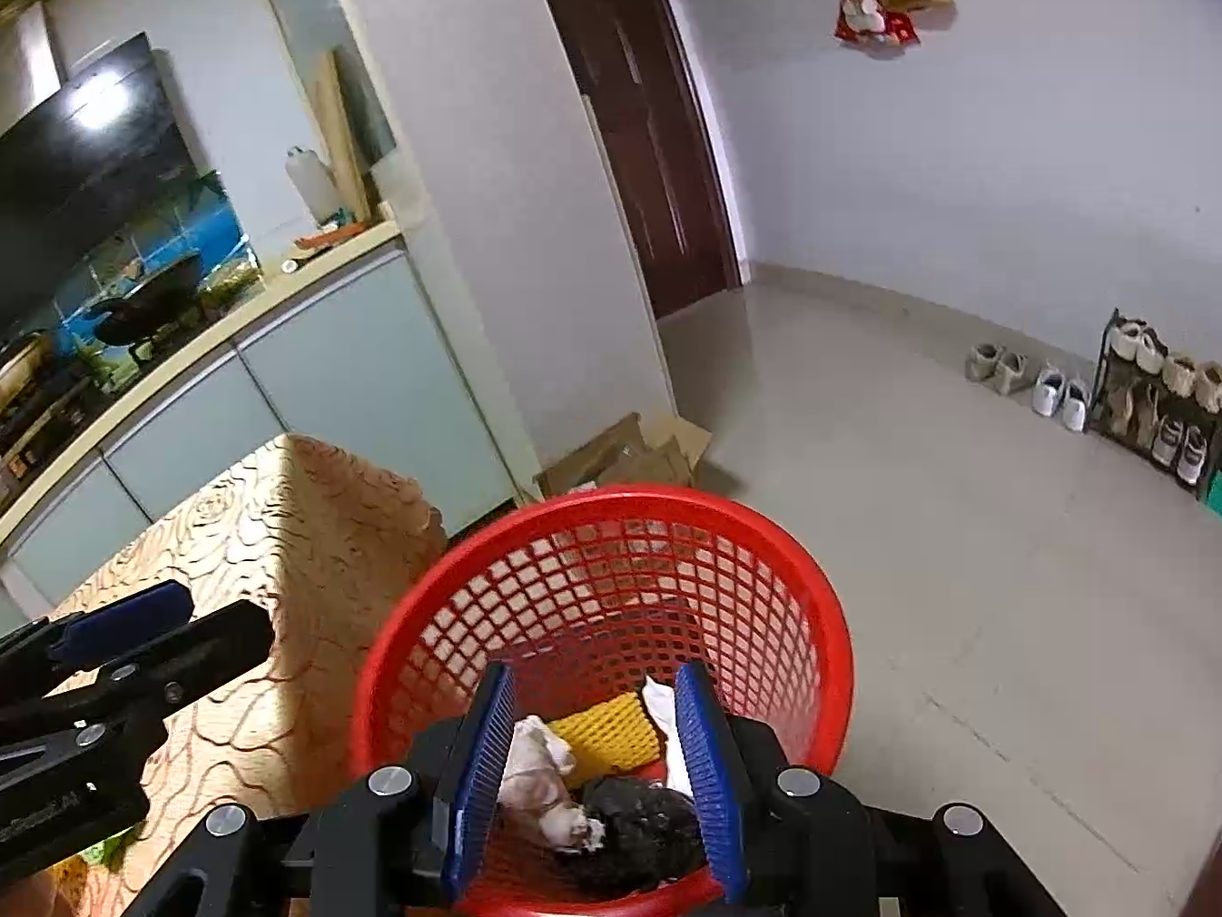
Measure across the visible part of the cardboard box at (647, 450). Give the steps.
True size ≈ 28.2 cm
Edges: (562, 458), (708, 445)
Size in the image = √((708 - 562)² + (458 - 445)²) = 147 px
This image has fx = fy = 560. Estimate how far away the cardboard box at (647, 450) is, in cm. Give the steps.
Depth = focal length × true size / size in the image = 560 × 28.2 / 147 = 107.4 cm
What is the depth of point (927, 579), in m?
0.925
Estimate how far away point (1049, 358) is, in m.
1.181
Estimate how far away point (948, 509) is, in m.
1.019
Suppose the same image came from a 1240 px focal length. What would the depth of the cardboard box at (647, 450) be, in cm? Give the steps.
Depth = focal length × true size / size in the image = 1240 × 28.2 / 147 = 237.9 cm
